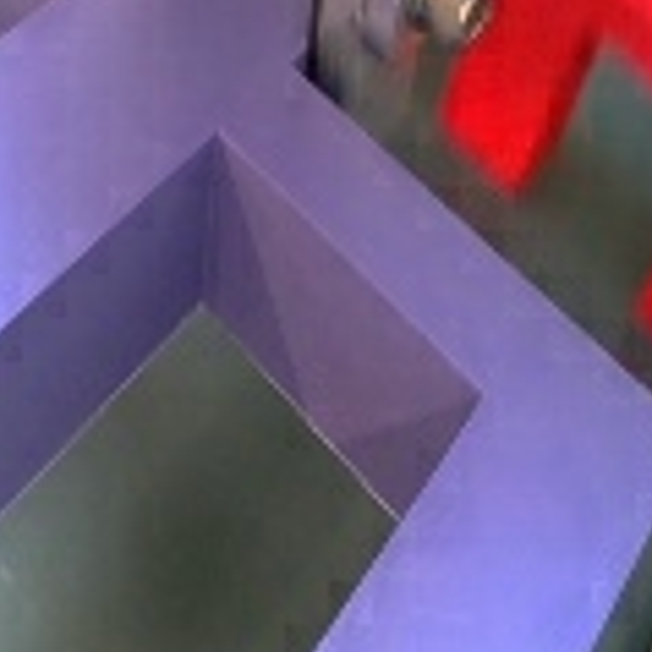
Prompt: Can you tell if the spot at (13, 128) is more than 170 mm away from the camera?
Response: no

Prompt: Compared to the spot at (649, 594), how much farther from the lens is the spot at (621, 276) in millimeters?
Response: 44 mm

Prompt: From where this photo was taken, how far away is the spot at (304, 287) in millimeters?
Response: 119 mm

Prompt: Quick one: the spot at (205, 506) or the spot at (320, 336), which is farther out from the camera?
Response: the spot at (205, 506)

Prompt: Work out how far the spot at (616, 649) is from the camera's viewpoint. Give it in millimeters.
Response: 216 mm

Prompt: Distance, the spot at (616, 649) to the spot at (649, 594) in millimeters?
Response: 16 mm

